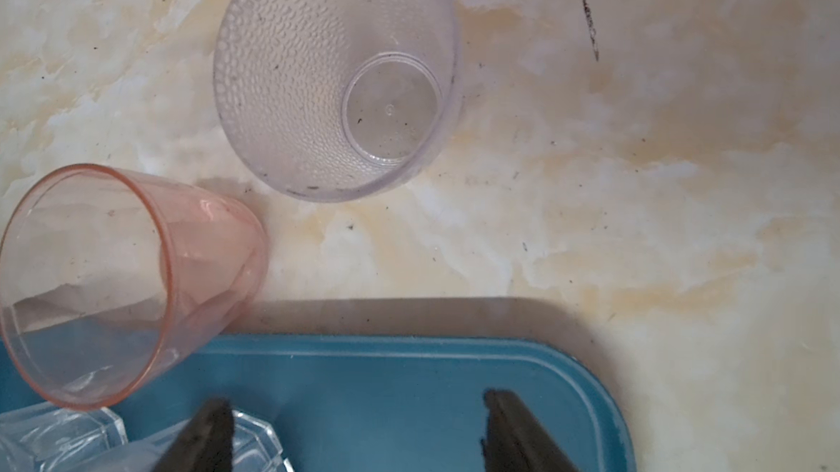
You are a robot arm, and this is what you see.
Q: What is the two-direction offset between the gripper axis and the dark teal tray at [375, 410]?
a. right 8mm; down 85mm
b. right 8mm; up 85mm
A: a.
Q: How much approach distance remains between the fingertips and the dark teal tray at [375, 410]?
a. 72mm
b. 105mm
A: a.
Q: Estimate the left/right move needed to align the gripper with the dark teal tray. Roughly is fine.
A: Right 8mm
